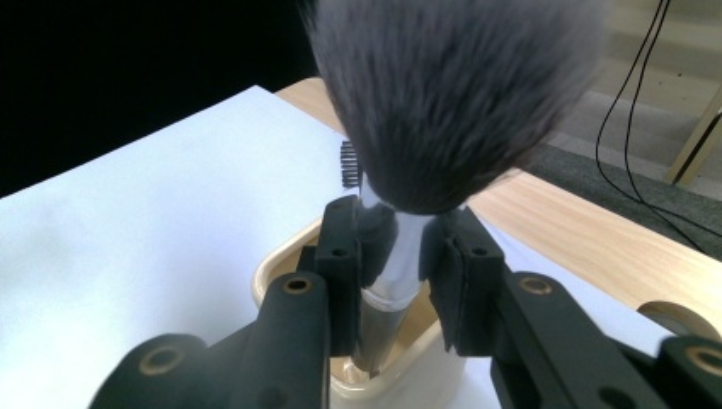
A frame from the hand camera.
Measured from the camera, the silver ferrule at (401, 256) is 8 centimeters away.
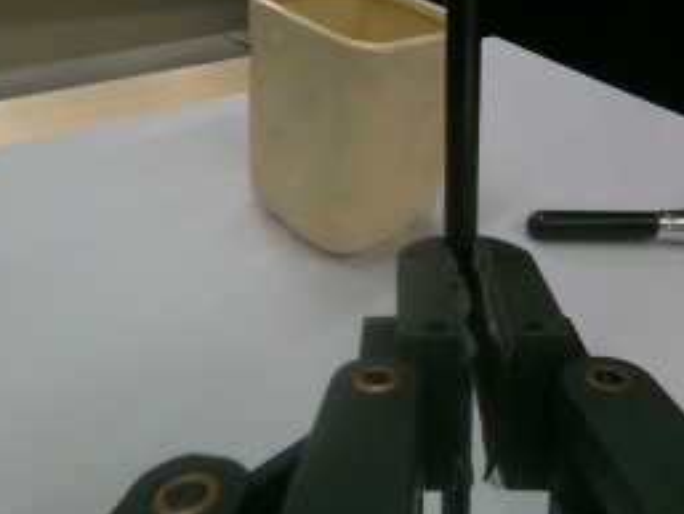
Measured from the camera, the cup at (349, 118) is 24 centimeters away.
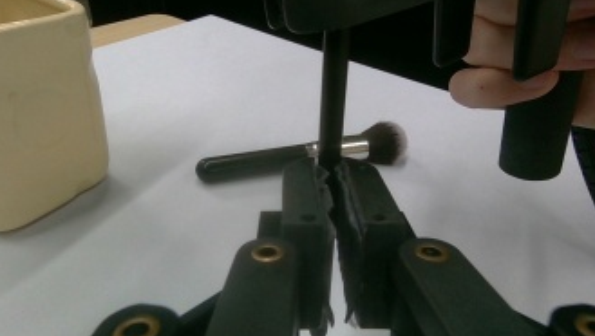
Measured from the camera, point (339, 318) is 20 centimeters away.
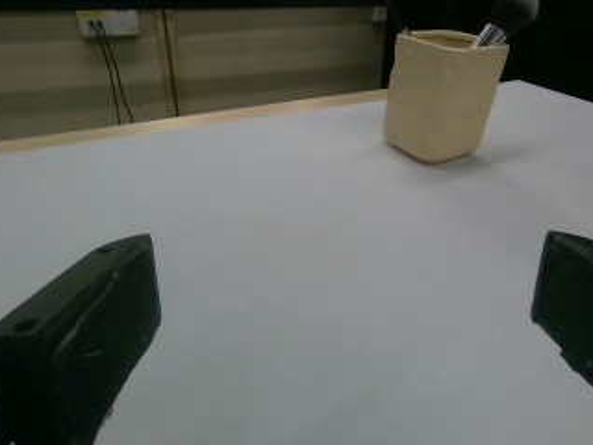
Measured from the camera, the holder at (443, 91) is 35 centimeters away.
